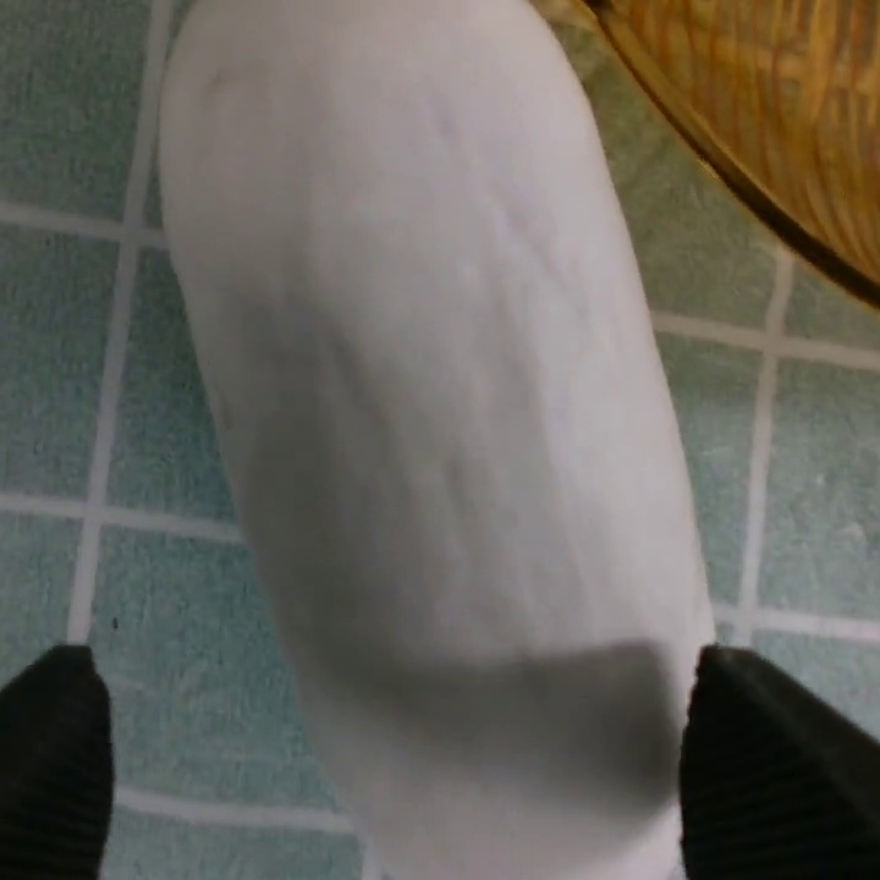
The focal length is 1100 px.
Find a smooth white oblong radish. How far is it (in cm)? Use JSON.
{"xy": [422, 402], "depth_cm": 11.0}
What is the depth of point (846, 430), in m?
0.165
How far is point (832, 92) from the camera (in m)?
0.156
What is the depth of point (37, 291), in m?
0.155
